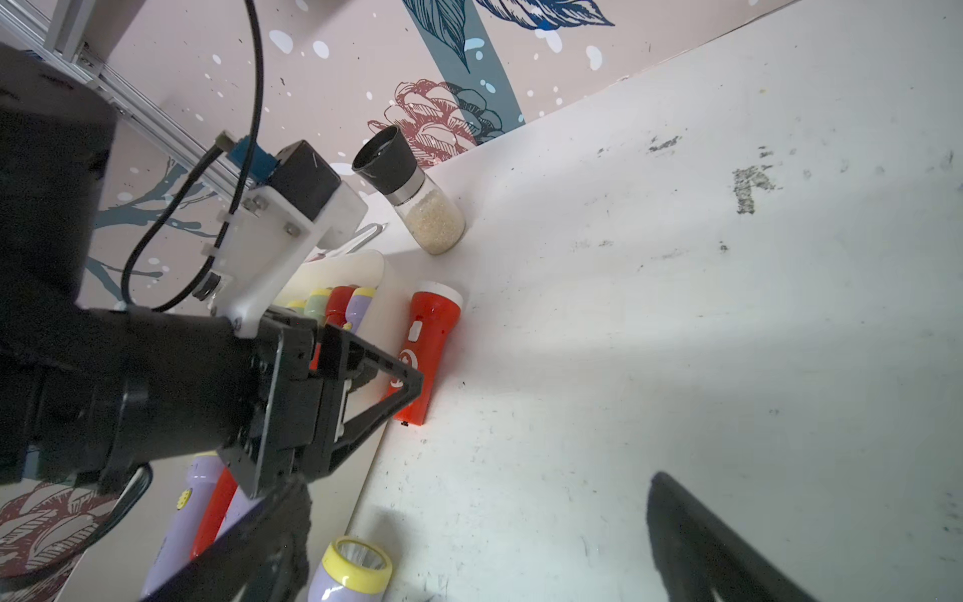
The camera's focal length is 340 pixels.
- For alignment with the red flashlight at <436, 302>, would you move the gripper left or right?
- Left.
- How much distance separates the camera from the red flashlight at <436, 302>? [millimetres]
- 304 mm.
